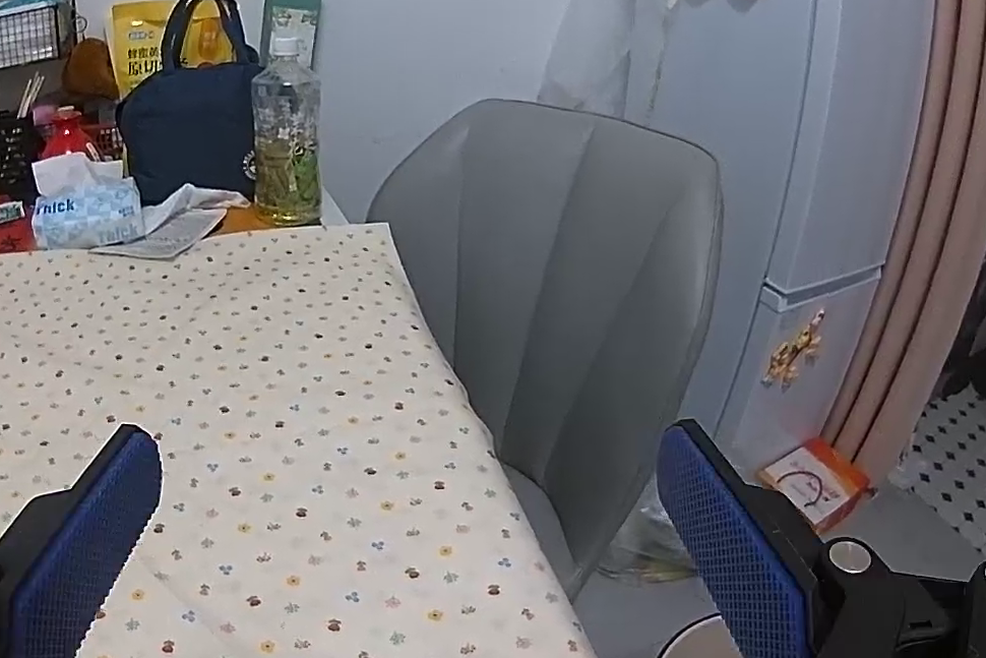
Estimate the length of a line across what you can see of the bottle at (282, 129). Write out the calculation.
True size ≈ 7.7 cm
Endpoints: (256, 130), (318, 129)
Size in pixels = sqrt((318 - 256)^2 + (130 - 129)^2) = 62 px
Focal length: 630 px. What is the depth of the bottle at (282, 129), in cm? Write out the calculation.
Depth = focal length * true size / size in pixels = 630 * 7.7 / 62 = 78.2 cm
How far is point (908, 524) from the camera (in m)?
1.097
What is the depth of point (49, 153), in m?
0.728
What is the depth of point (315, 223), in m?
0.815
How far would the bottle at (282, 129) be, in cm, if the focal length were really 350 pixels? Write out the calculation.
Depth = focal length * true size / size in pixels = 350 * 7.7 / 62 = 43.5 cm
